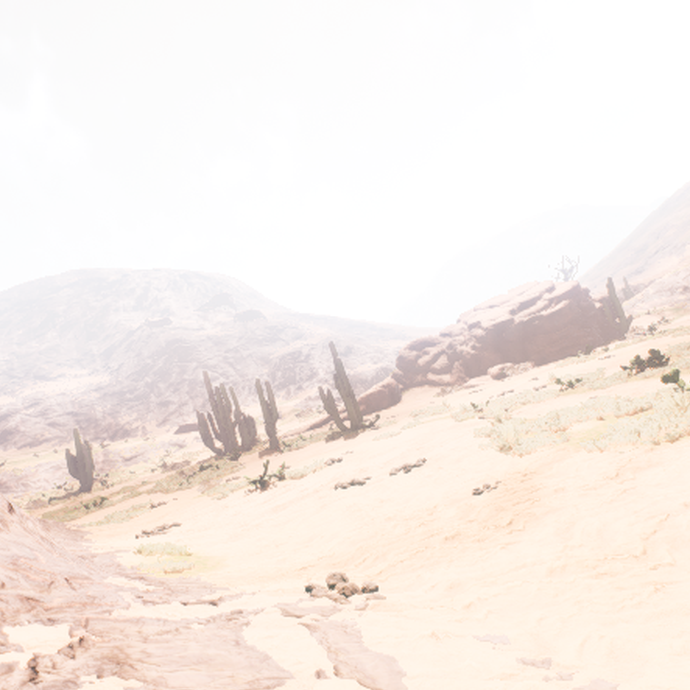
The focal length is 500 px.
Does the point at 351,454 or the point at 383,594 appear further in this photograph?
the point at 351,454

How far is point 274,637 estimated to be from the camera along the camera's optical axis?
2.14 meters

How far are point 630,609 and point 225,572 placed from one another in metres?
3.91

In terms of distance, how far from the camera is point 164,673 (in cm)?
166

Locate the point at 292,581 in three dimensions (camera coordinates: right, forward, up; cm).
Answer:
(-48, 431, -212)

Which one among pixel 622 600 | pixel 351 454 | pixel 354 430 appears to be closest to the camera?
pixel 622 600

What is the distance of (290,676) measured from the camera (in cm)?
175

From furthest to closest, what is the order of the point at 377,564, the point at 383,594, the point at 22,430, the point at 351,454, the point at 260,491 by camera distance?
1. the point at 22,430
2. the point at 351,454
3. the point at 260,491
4. the point at 377,564
5. the point at 383,594

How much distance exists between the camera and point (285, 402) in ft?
187

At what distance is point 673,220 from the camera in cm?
7521

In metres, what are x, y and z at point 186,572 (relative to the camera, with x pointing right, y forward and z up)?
(-1.74, 5.25, -2.50)

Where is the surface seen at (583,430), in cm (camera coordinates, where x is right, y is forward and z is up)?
(372, 794, -138)

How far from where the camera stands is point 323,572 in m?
4.59

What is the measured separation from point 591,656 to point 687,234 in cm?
8094

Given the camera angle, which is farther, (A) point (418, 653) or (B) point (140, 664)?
(A) point (418, 653)

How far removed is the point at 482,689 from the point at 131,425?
62.3 m

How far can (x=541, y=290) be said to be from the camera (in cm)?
3128

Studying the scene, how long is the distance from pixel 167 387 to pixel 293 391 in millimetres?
17439

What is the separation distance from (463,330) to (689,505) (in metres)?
28.1

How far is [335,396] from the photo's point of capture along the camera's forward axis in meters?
58.5

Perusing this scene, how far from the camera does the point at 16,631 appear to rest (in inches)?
76.0

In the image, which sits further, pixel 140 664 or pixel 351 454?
pixel 351 454

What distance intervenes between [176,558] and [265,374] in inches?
2321
